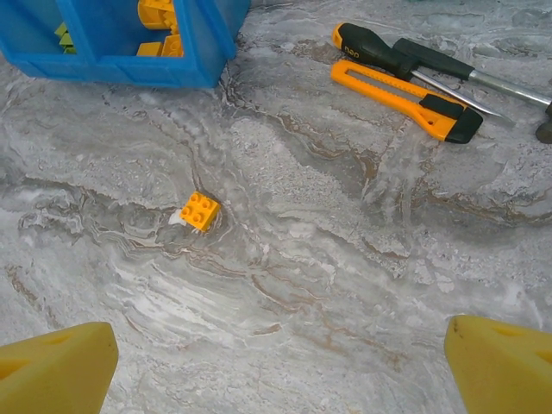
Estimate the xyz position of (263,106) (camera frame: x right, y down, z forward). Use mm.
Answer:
(-15, -112, 372)

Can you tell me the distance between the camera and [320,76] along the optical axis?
0.365 meters

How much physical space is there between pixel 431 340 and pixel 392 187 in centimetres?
12.8

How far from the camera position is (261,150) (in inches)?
13.88

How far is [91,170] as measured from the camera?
41.1 centimetres

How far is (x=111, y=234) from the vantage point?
14.52 inches

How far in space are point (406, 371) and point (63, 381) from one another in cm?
24.2

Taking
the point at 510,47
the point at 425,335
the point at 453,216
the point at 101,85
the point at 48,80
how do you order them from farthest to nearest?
the point at 48,80 → the point at 101,85 → the point at 510,47 → the point at 453,216 → the point at 425,335

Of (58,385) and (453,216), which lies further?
(453,216)

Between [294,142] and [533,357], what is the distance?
0.972 feet

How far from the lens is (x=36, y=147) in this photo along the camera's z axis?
45.5 cm

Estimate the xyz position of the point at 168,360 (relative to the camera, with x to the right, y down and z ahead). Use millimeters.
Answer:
(-98, 139, 302)

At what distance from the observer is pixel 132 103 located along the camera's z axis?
1.417ft

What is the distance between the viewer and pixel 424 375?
245 millimetres

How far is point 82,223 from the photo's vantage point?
385mm

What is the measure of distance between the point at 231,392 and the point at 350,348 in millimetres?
106

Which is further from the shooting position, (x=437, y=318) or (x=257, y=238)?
(x=257, y=238)
